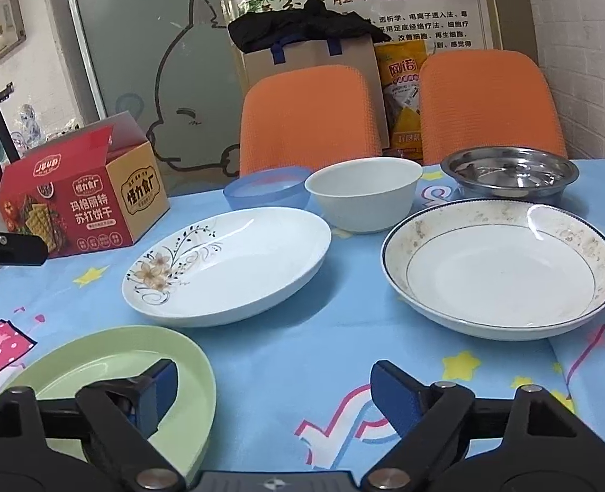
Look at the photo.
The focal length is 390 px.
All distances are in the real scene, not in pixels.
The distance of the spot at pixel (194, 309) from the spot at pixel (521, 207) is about 0.282 m.
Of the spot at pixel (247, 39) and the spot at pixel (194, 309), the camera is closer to the spot at pixel (194, 309).
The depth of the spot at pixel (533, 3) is 0.970 m.
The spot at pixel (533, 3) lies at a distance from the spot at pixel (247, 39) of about 0.974 m.
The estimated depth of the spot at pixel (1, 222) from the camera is 0.673 m.
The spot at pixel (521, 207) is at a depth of 0.298 m.
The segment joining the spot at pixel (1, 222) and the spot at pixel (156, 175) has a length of 0.466 m.
